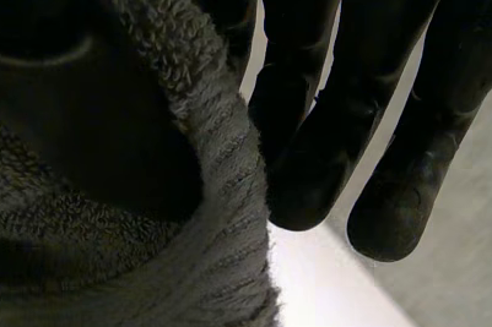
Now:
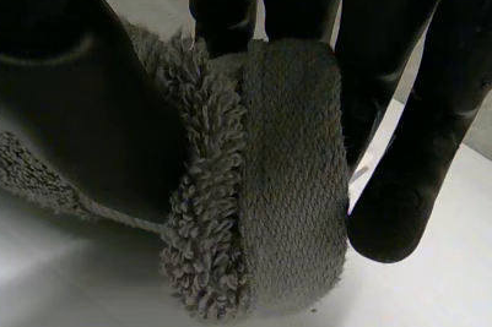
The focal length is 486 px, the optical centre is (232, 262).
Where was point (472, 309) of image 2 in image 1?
out of view
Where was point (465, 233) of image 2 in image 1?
out of view
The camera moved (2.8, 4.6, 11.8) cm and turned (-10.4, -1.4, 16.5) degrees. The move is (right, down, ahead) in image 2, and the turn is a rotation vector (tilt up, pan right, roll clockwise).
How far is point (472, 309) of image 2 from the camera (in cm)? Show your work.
In image 1: out of view, so can't triangulate
Depth by eye ≈ 23.8 cm
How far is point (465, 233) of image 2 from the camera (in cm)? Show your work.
In image 1: out of view, so can't triangulate
Depth by eye ≈ 31.8 cm
